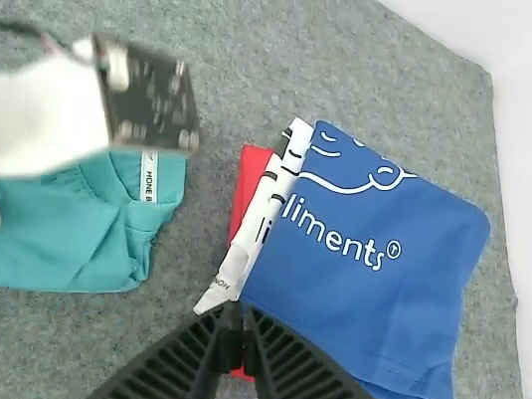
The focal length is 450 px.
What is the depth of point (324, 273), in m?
0.283
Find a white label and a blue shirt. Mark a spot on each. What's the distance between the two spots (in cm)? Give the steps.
White label: at (145, 189), depth ~ 27.6 cm
Blue shirt: at (377, 249), depth ~ 30.2 cm
Offset in the image plane ~ 15.3 cm
Depth offset = 30.2 - 27.6 = 2.6 cm
Straight-line distance = sqrt(offset in the image plane**2 + depth offset**2) = sqrt(15.3**2 + 2.6**2) = 15.5 cm
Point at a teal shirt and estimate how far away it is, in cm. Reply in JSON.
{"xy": [77, 231], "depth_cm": 24.7}
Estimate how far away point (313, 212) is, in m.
0.293
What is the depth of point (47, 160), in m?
0.145
